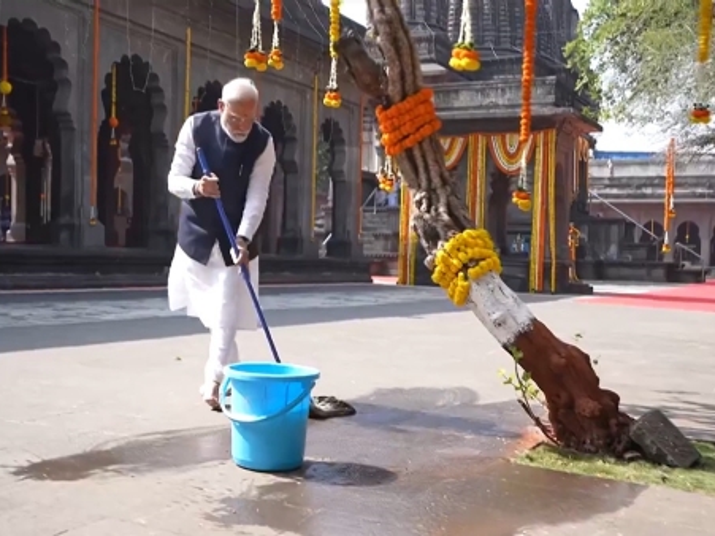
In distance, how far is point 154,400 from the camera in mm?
5331

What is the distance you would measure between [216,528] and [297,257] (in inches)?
824

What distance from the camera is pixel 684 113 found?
53.6 feet

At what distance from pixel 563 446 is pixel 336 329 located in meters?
6.05

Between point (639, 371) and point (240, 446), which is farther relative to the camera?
point (639, 371)

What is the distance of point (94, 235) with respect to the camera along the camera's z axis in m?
17.9

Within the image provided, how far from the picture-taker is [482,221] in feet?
79.3

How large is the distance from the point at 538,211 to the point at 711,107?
8148 mm

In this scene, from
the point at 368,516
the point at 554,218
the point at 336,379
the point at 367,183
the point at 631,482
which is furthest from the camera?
the point at 367,183

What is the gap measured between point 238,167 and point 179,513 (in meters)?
2.27

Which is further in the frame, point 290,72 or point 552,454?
point 290,72

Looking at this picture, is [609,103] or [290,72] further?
[290,72]

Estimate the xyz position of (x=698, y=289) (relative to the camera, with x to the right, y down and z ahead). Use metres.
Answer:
(11.00, 0.69, 28.80)

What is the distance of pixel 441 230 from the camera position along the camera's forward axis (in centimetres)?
451

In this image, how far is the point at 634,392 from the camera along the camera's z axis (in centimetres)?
638

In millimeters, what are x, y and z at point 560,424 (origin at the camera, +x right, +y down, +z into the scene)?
(1005, 774, 4419)

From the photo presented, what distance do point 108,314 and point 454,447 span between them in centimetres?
770

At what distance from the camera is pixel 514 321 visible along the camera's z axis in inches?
172

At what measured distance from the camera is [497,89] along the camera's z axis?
2496 cm

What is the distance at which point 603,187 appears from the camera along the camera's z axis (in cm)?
4972

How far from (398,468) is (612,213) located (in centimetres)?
4746

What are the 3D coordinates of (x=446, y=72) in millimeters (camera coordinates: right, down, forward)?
(3397, -7493, 34109)

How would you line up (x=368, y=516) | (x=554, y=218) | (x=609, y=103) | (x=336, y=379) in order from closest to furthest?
(x=368, y=516) → (x=336, y=379) → (x=609, y=103) → (x=554, y=218)
